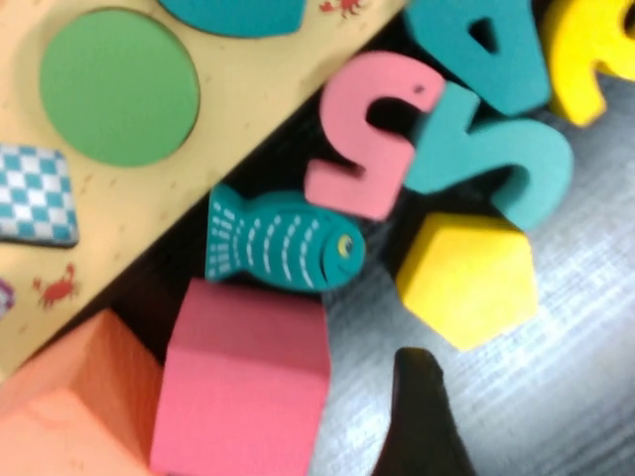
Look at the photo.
After turning this image a quarter turn clockwise, is the pentagon above or below the pink cube at x=242, y=382? Return JSON. Answer: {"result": "below"}
Which direction, right or left from the camera's perspective, does the orange cube at x=61, y=416 travel if someone pushes it directly toward the pentagon? Return JSON. Answer: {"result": "right"}
Where would the orange cube at x=61, y=416 land, top or bottom, once the image is given a quarter-turn clockwise? Return JSON. Answer: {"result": "top"}
If rows were numbered upward starting from the bottom edge, which of the orange cube at x=61, y=416 or the teal fish would be in a lower-numbered row? Return JSON. Answer: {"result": "the orange cube"}
